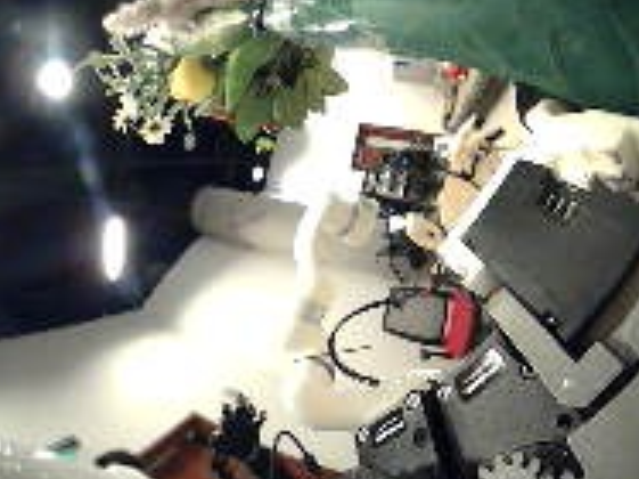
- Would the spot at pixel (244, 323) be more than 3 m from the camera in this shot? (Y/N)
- N
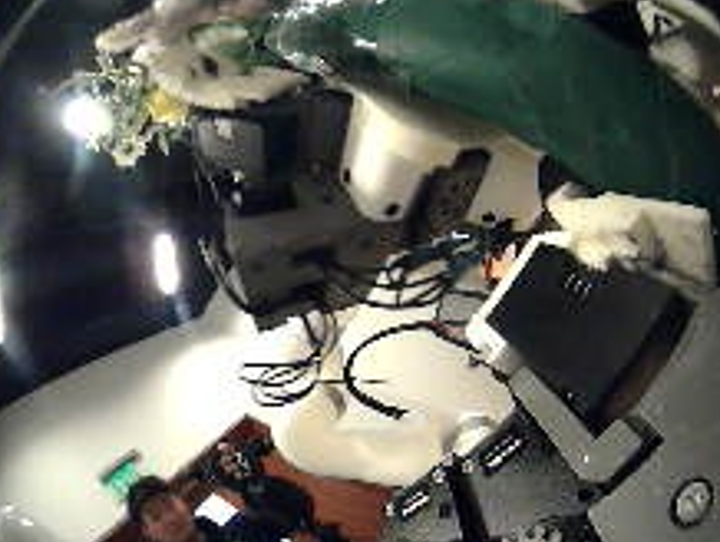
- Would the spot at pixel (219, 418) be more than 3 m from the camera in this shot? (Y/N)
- N
